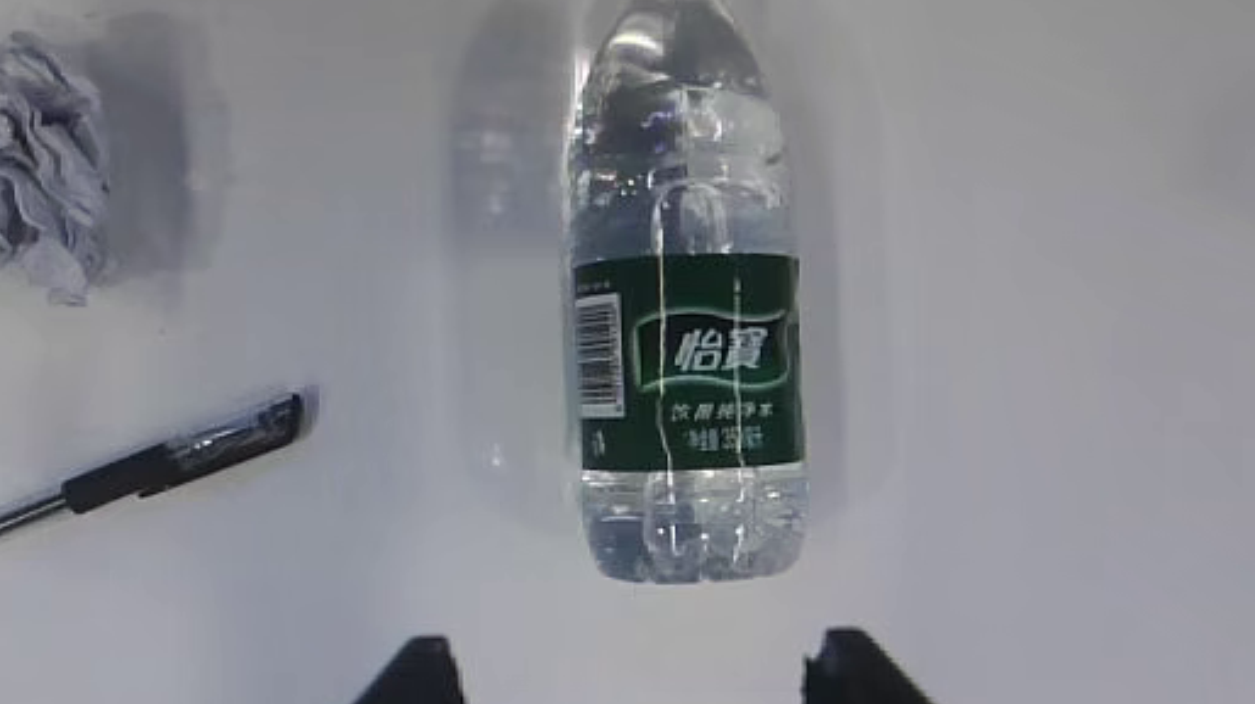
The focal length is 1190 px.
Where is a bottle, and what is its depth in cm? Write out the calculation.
Position in the image: (676, 169)
Edge pixels: (569, 241), (790, 233)
Span in the image = √((790 - 569)² + (241 - 233)²) = 221 px
Real span ≈ 5.8 cm
Distance from the camera = focal length × real span / span in the image = 1190 × 5.8 / 221 = 31.2 cm
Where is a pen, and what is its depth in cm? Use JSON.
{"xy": [193, 456], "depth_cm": 33.8}
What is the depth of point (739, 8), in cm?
35.1
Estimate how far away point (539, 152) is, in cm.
34.9
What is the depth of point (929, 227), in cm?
35.6
